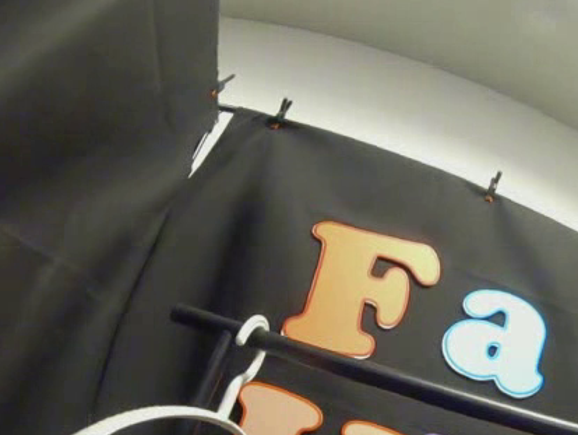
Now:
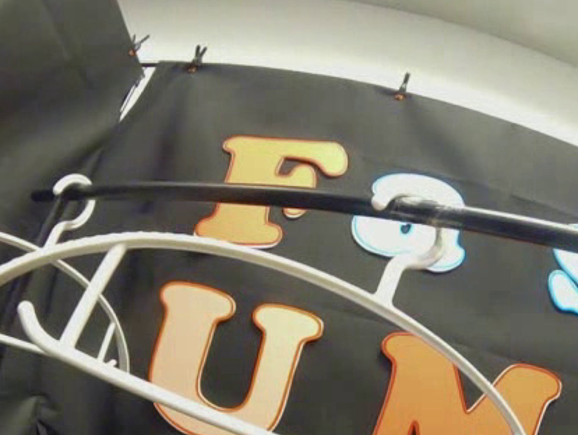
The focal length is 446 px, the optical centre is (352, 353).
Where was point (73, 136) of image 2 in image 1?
[145, 188]
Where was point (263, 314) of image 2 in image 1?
[352, 430]
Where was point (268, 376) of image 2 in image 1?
out of view
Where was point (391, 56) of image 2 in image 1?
[457, 135]
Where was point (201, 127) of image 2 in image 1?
[288, 202]
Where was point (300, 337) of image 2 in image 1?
out of view
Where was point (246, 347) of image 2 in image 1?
out of view
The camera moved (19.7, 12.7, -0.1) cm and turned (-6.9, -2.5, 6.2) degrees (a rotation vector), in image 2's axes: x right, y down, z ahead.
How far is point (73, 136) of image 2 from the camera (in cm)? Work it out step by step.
Match in image 1: (145, 188)
Lens distortion: too large to triangulate
Depth by eye ≈ 70.4 cm
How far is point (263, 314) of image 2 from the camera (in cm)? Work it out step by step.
Match in image 1: (352, 430)
Lens distortion: too large to triangulate
Depth by eye ≈ 75.2 cm
